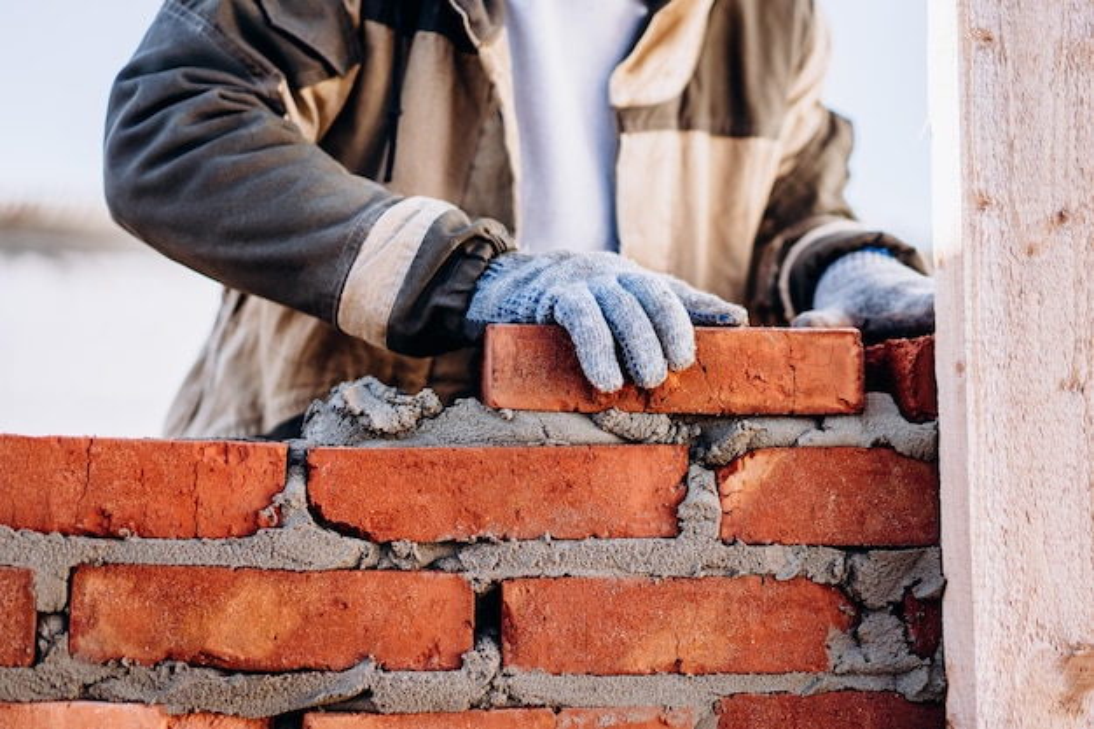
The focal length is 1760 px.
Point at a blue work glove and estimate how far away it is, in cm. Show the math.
Pixel: (603, 312)
Edges: (477, 284), (747, 322)
Size in the image = sqrt((747 - 477)^2 + (322 - 284)^2) = 273 px
True size: about 17.5 cm
Distance = focal length * true size / size in the image = 1760 * 17.5 / 273 = 112.8 cm
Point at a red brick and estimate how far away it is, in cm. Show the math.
Pixel: (270, 617)
Edges: (74, 614), (472, 621)
Size in the image = sqrt((472 - 74)^2 + (621 - 614)^2) = 398 px
True size: about 25.1 cm
Distance = focal length * true size / size in the image = 1760 * 25.1 / 398 = 111.0 cm
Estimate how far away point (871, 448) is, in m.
1.15
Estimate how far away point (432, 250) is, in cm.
122.4
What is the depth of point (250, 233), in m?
1.29
